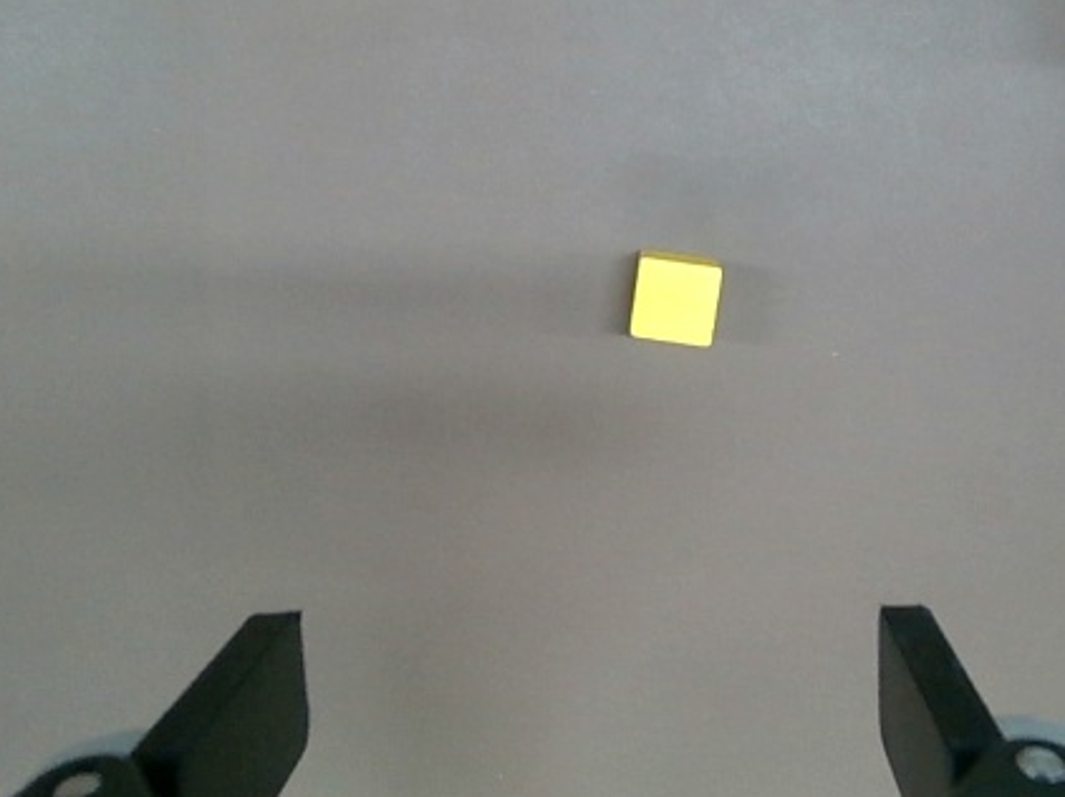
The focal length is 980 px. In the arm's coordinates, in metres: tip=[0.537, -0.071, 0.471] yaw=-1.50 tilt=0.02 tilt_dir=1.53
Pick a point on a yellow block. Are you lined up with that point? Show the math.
Yellow block: pixel (677, 301)
Going straight down, the gripper lands at: (649, 289)
Gap right in the picture ≈ 0.017 m
Gap up in the picture ≈ -0.007 m
Picture right, in the arm's axes = (cos(yaw), sin(yaw)) = (cos(-1.50), sin(-1.50)) = (0.071, -0.997)
Picture up, in the arm's axes = (-sin(yaw), cos(yaw)) = (0.997, 0.071)
Move = gap right × picture right + gap up × picture up = 0.017 × (0.071, -0.997) + (-0.007) × (0.997, 0.071) = (-0.006, -0.017) m
New position = tip + move = (0.537, -0.071) + (-0.006, -0.017) = (0.531, -0.088) m
Length of the move = √((-0.006)² + (-0.017)²) = 0.018 m
Lined up (within 0.02 m)? 0.018 < 0.02, so yes
